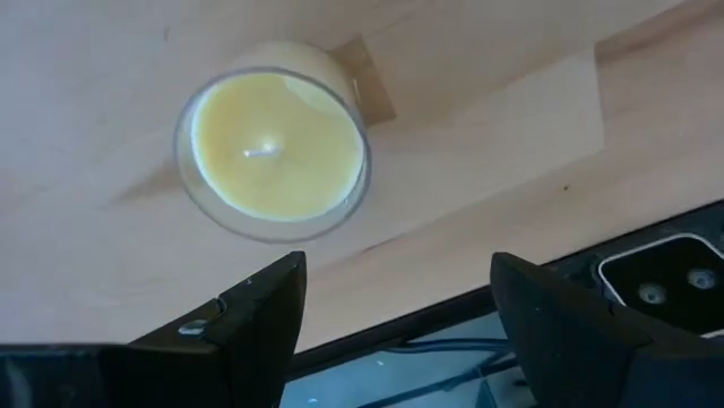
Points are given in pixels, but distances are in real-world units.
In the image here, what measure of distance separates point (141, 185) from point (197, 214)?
0.02 m

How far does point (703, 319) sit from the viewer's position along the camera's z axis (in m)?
0.14

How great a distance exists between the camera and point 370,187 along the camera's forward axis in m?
0.15

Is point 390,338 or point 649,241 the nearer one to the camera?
point 649,241

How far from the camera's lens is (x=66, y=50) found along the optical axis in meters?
0.12

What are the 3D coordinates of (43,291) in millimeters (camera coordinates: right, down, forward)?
(-153, 40, 173)

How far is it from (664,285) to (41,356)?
190 millimetres

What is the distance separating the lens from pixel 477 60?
124 mm

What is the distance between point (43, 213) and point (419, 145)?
15.5 centimetres

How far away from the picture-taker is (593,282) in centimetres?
16.1

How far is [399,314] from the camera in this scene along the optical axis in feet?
0.64

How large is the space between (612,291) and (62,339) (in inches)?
10.63

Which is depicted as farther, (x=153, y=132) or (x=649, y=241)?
(x=649, y=241)

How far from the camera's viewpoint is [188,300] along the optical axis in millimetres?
181

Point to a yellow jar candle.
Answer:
[273,153]

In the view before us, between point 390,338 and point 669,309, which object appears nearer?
point 669,309

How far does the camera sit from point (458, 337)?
7.63 inches

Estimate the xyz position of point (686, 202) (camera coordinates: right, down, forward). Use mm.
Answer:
(144, -2, 162)
